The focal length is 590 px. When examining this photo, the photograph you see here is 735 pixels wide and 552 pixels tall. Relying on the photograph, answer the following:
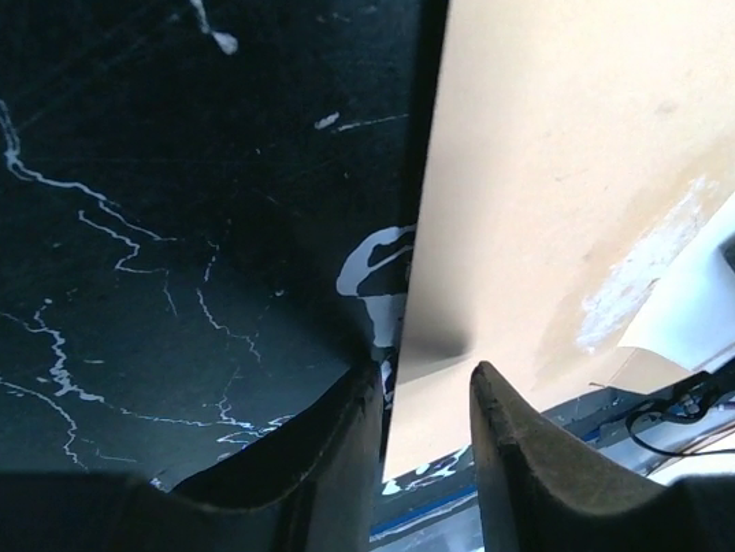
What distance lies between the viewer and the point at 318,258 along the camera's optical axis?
0.345ft

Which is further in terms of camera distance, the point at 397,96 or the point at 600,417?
the point at 600,417

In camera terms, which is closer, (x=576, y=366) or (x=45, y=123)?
(x=45, y=123)

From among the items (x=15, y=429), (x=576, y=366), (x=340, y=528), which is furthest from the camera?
(x=576, y=366)

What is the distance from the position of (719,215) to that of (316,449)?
121 mm

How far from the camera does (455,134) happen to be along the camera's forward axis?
0.089m

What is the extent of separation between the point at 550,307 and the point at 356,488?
0.253ft

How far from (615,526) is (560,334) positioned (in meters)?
0.141

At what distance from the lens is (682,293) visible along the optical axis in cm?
18.4

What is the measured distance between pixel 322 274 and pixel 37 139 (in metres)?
0.052

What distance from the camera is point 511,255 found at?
123mm

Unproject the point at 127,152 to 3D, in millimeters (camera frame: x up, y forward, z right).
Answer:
(15, 74, -28)

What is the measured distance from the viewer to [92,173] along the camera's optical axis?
75 millimetres

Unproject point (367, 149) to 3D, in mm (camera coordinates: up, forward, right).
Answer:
(18, 87, 0)

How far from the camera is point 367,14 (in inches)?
2.73

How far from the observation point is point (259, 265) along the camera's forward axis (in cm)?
10.1

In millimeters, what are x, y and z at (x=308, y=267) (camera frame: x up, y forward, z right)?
(1, 106, -10)

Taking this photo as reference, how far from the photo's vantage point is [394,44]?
0.243 ft

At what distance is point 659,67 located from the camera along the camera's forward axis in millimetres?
91

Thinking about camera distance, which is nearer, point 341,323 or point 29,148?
point 29,148

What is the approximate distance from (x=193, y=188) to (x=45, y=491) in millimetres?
54

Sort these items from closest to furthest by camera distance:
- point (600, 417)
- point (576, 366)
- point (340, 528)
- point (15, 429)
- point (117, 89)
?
point (117, 89)
point (340, 528)
point (15, 429)
point (576, 366)
point (600, 417)

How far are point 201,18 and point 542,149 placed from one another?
0.190 feet
